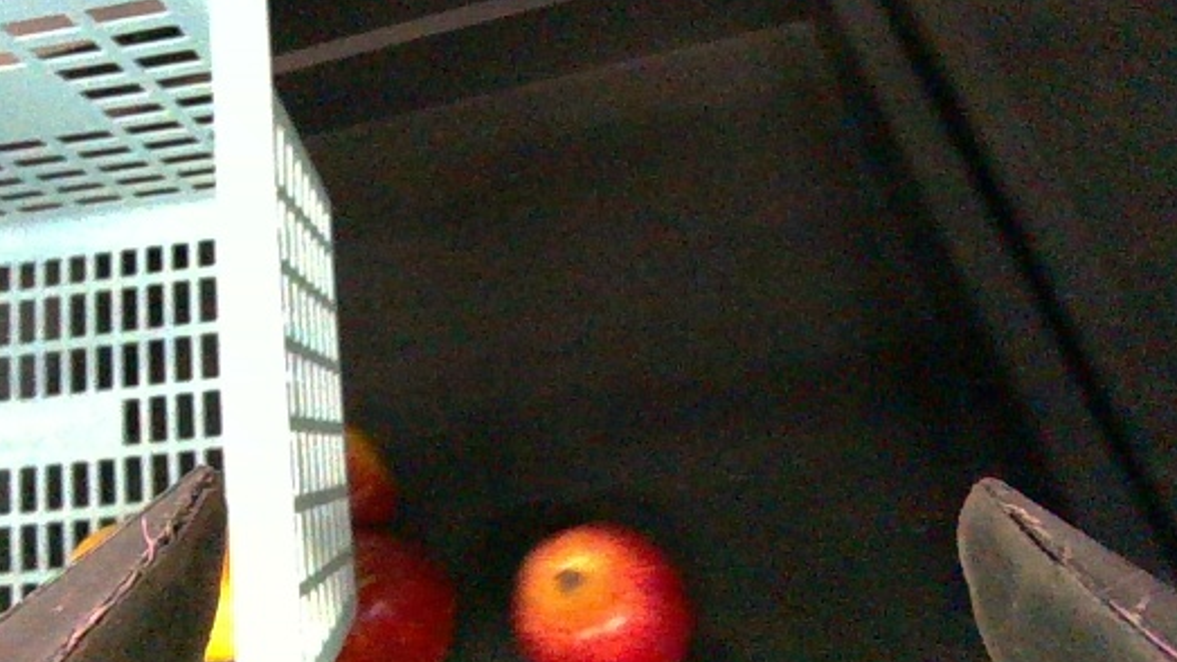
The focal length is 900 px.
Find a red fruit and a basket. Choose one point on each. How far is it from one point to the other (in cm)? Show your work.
Red fruit: at (599, 600), depth ~ 39.6 cm
Basket: at (30, 221), depth ~ 45.5 cm
Difference across the image ~ 33.4 cm
Depth difference = 45.5 - 39.6 = 5.9 cm
Total distance = sqrt(difference across the image**2 + depth difference**2) = sqrt(33.4**2 + 5.9**2) = 33.9 cm
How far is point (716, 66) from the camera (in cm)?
70.5
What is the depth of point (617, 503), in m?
0.497
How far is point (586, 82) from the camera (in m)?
0.723
